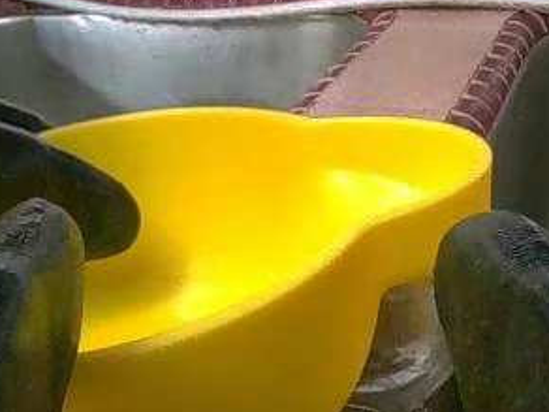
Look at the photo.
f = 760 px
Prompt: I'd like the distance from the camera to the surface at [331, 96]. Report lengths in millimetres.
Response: It's roughly 372 millimetres from the lens.

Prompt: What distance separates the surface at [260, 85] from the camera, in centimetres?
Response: Roughly 57.9 centimetres.

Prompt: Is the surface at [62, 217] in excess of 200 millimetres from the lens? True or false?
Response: false

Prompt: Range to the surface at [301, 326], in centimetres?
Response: Estimated at 12.0 centimetres.

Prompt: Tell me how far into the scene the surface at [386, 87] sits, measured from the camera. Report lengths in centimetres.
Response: Estimated at 37.6 centimetres.

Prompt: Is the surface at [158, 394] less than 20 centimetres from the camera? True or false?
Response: true

